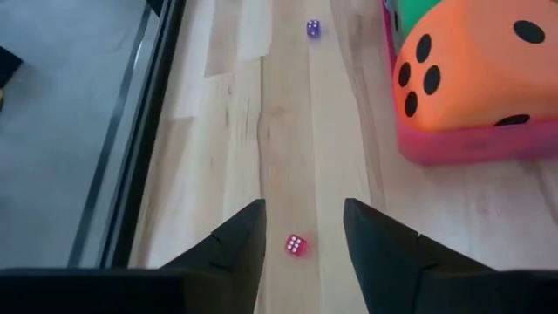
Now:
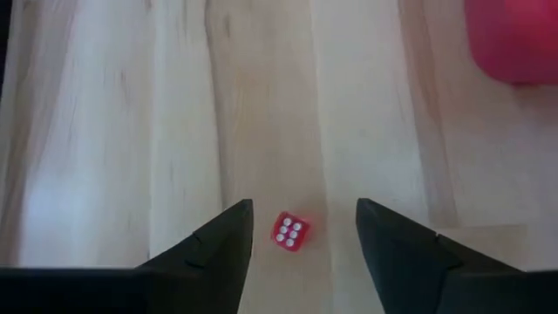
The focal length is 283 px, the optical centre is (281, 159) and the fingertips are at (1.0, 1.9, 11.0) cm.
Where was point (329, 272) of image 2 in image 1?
[317, 270]
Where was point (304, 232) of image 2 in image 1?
[303, 245]
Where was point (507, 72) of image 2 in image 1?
[420, 155]
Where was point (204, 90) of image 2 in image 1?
[254, 168]
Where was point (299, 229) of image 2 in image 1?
[300, 242]
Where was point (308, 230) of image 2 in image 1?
[305, 244]
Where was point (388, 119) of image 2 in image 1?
[354, 187]
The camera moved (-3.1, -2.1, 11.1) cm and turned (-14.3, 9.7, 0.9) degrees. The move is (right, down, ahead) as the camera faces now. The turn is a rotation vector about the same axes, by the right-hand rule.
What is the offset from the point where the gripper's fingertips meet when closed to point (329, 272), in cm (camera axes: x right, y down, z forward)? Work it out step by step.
Match in image 1: (317, 270)
Lens distortion: small
Without the rotation = (317, 270) rotated by (14.3, -9.7, -0.9) degrees = (269, 194)
Disparity in y = 194 - 272 = -78 px
Pixels from centre = 194 - 159 = 35 px
Depth = (focal length * move down - pixels from centre * move ahead) / disparity = (283 * (-2.1) - 35 * 11.1) / (-78) = (-594.3 - 388.5) / (-78) = -982.8 / (-78) = 12.6 cm
Right of the camera = (x - centre x) * depth / focal length = (329 - 281) * 12.6 / 283 = 2.1 cm
Down from the camera = (y - centre y) * depth / focal length = (272 - 159) * 12.6 / 283 = 5.0 cm
From the fingertips = (right, down, depth) - fingertips = (2.1, 5.0, 12.6) - (1.0, 1.9, 11.0) = (1.1, 3.1, 1.6) cm
Between the fingers? no
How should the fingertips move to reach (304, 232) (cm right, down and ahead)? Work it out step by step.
Match in image 1: (303, 245)
Lens distortion: small
Without the rotation = (303, 245) rotated by (14.3, -9.7, -0.9) degrees = (256, 172)
Disparity in y = 172 - 232 = -60 px
Pixels from centre = 172 - 159 = 13 px
Depth = (focal length * move down - pixels from centre * move ahead) / disparity = (283 * (-2.1) - 13 * 11.1) / (-60) = (-594.3 - 144.3) / (-60) = -738.6 / (-60) = 12.3 cm
Right of the camera = (x - centre x) * depth / focal length = (304 - 281) * 12.3 / 283 = 1.0 cm
Down from the camera = (y - centre y) * depth / focal length = (232 - 159) * 12.3 / 283 = 3.2 cm
From the fingertips = (right, down, depth) - fingertips = (1.0, 3.2, 12.3) - (1.0, 1.9, 11.0) = (0.0, 1.3, 1.3) cm
Between the fingers? maybe
